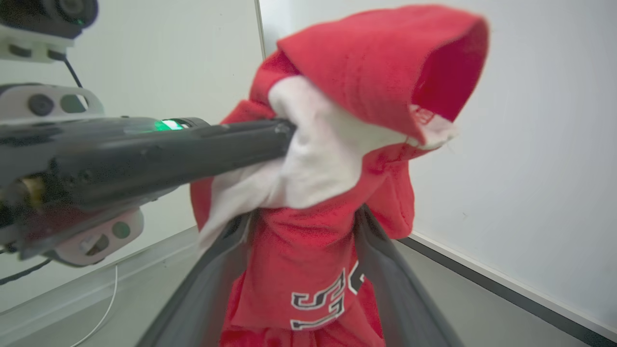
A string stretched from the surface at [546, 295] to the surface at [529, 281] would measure 4 cm.
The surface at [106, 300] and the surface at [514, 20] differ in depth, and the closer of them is the surface at [514, 20].
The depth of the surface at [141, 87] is 56 cm.
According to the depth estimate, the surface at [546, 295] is 50 cm from the camera.
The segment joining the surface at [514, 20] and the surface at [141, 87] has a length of 80 cm.
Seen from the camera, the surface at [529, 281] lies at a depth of 52 cm.
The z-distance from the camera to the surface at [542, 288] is 51 cm.
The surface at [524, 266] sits 52 cm from the camera.
